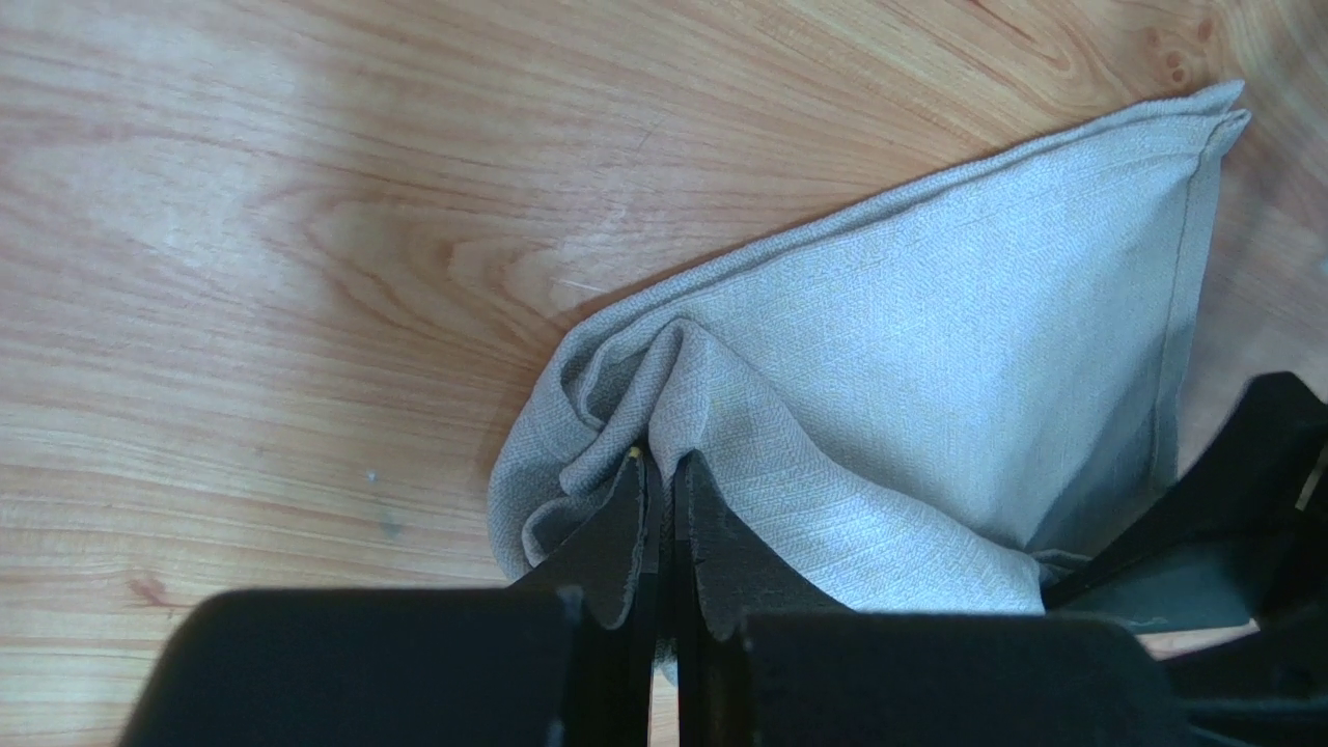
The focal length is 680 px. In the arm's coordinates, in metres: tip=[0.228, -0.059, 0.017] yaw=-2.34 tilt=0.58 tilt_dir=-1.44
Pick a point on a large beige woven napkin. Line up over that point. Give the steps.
Large beige woven napkin: pixel (910, 364)
Where the gripper would land: (651, 440)
Error right in the image ≈ 0.072 m
Error up in the image ≈ 0.009 m
Image right, in the arm's axes = (cos(yaw), sin(yaw)) = (cos(-2.34), sin(-2.34)) = (-0.696, -0.718)
Image up, in the arm's axes = (-sin(yaw), cos(yaw)) = (0.718, -0.696)
Move = error right · image right + error up · image up = 0.072 · (-0.696, -0.718) + 0.009 · (0.718, -0.696) = (-0.044, -0.058) m
Goal = tip + move = (0.228, -0.059) + (-0.044, -0.058) = (0.184, -0.117) m
Length of the move = √((-0.044)² + (-0.058)²) = 0.073 m
Lined up to begin with (within 0.02 m)? 0.073 ≥ 0.02, so no
